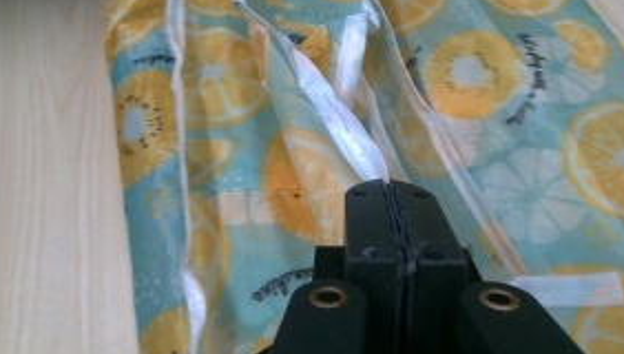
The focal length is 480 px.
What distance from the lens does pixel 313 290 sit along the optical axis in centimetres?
7.2

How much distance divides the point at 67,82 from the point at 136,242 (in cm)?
16.0

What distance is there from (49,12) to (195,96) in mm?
188

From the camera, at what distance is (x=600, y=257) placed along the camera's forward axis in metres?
0.179

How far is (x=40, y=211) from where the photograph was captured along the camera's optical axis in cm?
22.9

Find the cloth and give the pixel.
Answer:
[335, 107]

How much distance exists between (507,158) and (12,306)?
0.718 ft

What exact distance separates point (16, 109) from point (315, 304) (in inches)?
10.05

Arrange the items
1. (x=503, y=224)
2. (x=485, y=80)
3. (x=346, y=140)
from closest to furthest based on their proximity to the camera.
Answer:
(x=346, y=140) < (x=503, y=224) < (x=485, y=80)

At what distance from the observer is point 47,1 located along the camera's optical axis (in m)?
0.306

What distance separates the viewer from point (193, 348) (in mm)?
103

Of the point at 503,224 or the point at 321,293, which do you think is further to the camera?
the point at 503,224

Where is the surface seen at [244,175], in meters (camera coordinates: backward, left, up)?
(-0.150, 0.020, 0.000)

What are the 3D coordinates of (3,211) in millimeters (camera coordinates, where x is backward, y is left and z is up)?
(-231, 144, -16)

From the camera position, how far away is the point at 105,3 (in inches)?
11.74

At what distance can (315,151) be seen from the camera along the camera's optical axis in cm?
14.9

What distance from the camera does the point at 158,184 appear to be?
154 mm

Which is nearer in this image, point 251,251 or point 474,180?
point 251,251
